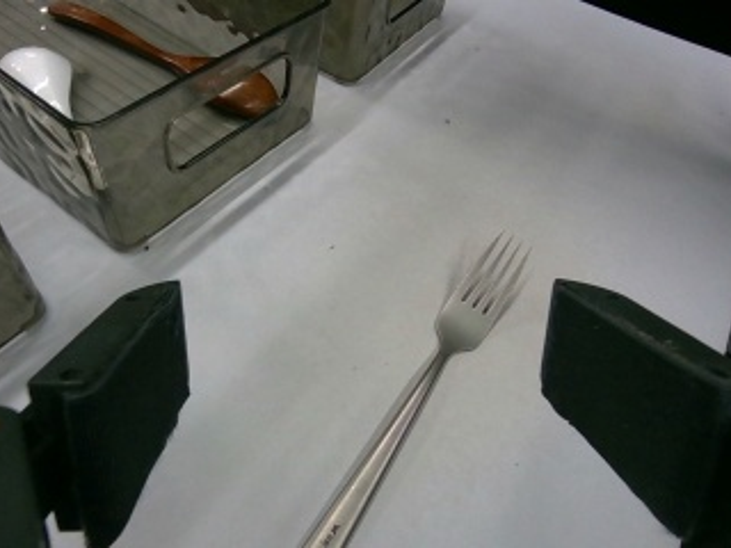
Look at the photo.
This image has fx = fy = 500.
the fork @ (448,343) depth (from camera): 238 mm
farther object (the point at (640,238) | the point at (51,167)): the point at (640,238)
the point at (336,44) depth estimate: 323 mm
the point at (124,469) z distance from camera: 71 mm
